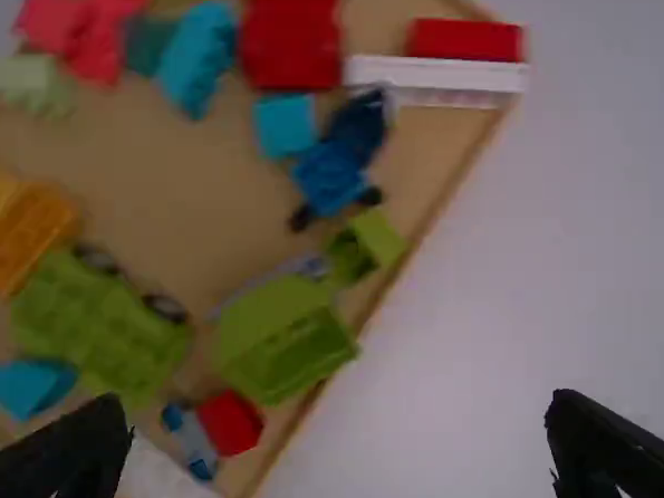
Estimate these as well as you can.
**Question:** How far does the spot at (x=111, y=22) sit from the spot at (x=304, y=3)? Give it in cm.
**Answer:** 11.7 cm

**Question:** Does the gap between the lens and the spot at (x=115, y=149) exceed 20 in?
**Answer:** no

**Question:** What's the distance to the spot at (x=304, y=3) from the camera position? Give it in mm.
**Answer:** 251 mm

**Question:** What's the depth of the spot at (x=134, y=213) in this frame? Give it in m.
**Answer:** 0.269 m

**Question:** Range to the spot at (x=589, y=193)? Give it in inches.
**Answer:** 10.9 in

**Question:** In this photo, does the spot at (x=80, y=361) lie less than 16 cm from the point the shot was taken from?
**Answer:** no

